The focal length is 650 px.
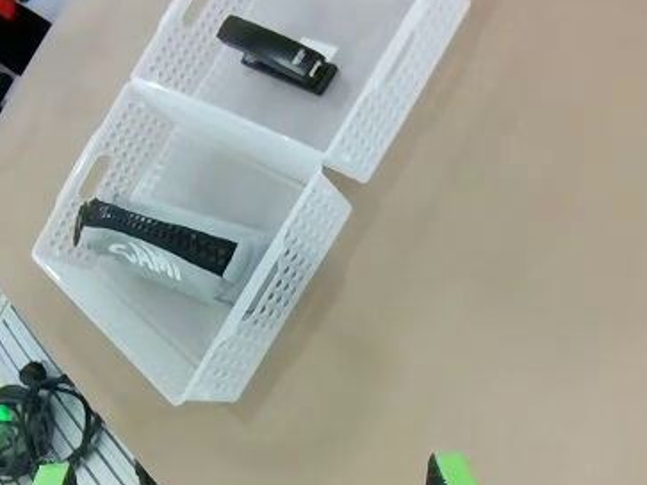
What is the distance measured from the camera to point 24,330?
3.104ft

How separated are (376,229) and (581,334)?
18.4cm

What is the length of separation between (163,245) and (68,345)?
0.244 meters

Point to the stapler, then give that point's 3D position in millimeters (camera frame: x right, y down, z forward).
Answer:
(277,52), at (-40, -177, 585)

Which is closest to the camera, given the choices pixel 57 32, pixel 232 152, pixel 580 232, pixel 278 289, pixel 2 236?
pixel 580 232

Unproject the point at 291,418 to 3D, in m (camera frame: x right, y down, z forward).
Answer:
(-0.024, 0.138, 0.499)

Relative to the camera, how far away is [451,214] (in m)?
0.489

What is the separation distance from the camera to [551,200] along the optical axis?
451 millimetres

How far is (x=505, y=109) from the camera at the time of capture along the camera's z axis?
494 mm

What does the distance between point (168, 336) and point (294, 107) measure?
0.811 feet

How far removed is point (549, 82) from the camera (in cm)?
48.0

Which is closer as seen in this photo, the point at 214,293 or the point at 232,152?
the point at 214,293

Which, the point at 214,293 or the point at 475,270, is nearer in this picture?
the point at 475,270

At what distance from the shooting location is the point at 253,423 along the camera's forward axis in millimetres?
513

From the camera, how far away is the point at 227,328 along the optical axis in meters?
0.467

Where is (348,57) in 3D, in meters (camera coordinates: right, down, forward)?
(0.026, -0.173, 0.594)

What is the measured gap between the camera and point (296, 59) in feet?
1.886

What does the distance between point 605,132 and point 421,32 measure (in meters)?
0.163
